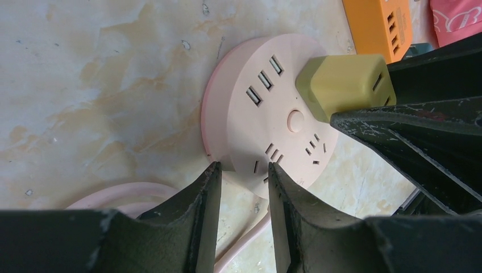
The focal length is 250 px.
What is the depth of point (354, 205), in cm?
29.8
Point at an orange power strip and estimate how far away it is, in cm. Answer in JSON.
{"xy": [378, 17], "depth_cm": 20.4}
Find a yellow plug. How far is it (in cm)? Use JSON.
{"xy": [344, 82], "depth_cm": 12.7}
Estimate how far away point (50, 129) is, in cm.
10.6
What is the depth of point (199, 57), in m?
0.143
